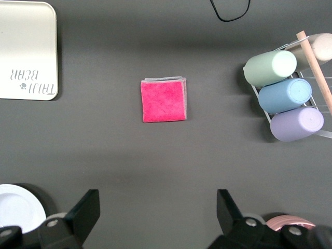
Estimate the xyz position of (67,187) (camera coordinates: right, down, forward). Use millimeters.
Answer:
(-312, 194, 618)

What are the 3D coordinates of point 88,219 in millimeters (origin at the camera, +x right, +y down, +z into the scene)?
(-52, 62, 131)

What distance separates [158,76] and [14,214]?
24.61 inches

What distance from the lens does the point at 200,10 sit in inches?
21.13

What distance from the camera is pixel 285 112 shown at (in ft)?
1.517

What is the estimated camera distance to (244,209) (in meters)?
0.599

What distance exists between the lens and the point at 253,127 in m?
0.569

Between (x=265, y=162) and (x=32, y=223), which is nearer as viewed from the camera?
(x=265, y=162)

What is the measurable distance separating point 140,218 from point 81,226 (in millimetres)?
548

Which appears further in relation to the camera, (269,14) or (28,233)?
(269,14)

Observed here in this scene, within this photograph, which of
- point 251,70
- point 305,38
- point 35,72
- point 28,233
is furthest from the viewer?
point 35,72

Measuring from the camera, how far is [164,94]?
0.552 meters

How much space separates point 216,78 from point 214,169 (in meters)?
0.259

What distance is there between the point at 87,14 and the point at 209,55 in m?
0.355

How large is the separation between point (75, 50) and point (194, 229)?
638 millimetres

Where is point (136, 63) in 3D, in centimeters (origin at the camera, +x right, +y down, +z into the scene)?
(-8.9, -17.3, 56.2)

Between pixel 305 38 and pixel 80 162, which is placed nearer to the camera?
pixel 305 38

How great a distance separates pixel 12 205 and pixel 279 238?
0.782 meters

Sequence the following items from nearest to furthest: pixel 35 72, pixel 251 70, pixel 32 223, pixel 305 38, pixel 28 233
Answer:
1. pixel 28 233
2. pixel 305 38
3. pixel 251 70
4. pixel 35 72
5. pixel 32 223

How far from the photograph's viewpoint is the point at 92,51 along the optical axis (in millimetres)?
563

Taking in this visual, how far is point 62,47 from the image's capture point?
56.6 centimetres

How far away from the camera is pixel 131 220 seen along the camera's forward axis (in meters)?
0.619

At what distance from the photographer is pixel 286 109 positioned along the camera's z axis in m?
0.444
